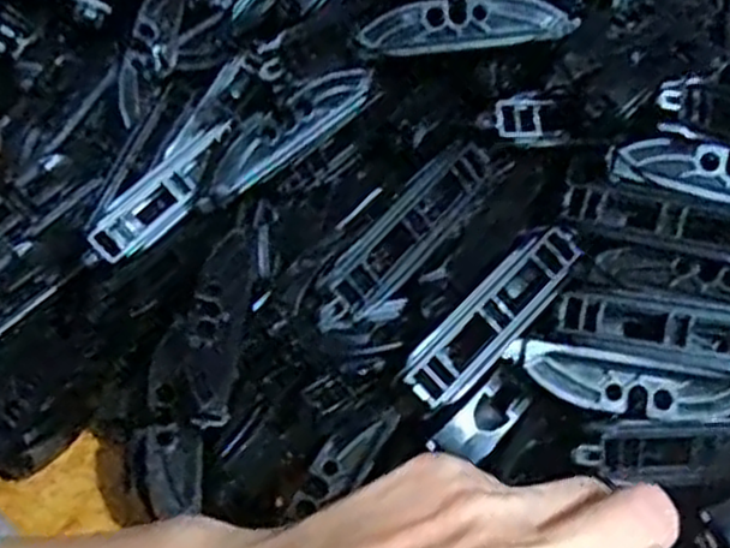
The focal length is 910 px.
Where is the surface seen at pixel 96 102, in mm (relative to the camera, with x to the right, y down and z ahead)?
(-113, -72, 392)

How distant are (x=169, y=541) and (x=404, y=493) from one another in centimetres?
5.8

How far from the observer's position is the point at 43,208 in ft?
1.184

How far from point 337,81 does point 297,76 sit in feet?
0.053

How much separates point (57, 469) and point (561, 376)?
18.6 cm

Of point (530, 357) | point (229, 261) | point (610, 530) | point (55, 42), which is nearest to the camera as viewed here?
point (610, 530)

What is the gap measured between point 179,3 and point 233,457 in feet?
0.706

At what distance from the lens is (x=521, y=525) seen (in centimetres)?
21.4

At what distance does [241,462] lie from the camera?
0.294 metres

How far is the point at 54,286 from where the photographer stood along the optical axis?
13.64 inches

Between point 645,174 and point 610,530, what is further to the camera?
point 645,174

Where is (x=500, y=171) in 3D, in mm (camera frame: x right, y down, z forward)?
(47, -36, 316)

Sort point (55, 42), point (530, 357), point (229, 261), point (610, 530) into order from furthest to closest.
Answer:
point (55, 42) > point (229, 261) > point (530, 357) > point (610, 530)

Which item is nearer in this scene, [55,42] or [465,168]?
[465,168]

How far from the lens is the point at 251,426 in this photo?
0.971 ft

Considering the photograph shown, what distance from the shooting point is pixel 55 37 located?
386 millimetres

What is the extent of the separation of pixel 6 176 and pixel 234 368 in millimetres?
137

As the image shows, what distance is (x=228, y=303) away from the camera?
316 millimetres

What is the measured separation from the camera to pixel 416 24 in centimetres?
33.2

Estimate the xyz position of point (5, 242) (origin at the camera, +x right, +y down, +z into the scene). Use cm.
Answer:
(-13.4, -1.2, 34.7)

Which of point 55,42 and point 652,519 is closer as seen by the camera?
point 652,519

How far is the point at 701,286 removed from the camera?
0.298m

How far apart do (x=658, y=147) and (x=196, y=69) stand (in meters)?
0.196
